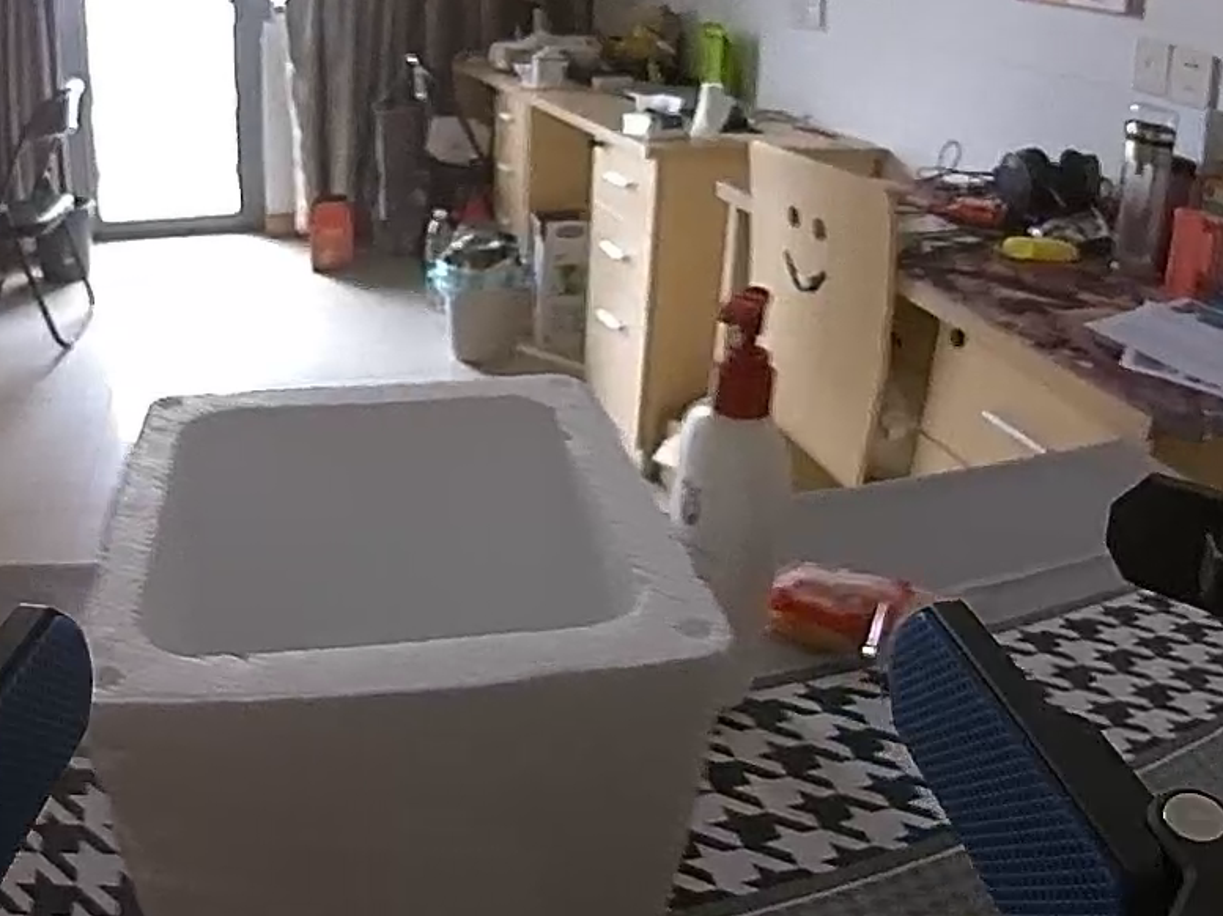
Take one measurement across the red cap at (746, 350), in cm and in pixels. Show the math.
Actual size ≈ 5.5 cm
Endpoints: (740, 417), (753, 287)
Apparent size = sqrt((753 - 740)^2 + (417 - 287)^2) = 131 px
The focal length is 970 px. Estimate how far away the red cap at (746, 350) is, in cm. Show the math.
Depth = focal length * actual size / apparent size = 970 * 5.5 / 131 = 40.7 cm
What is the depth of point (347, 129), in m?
3.718
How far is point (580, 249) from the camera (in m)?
2.680
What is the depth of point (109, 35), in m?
3.555
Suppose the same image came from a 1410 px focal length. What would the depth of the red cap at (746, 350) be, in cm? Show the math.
Depth = focal length * actual size / apparent size = 1410 * 5.5 / 131 = 59.2 cm
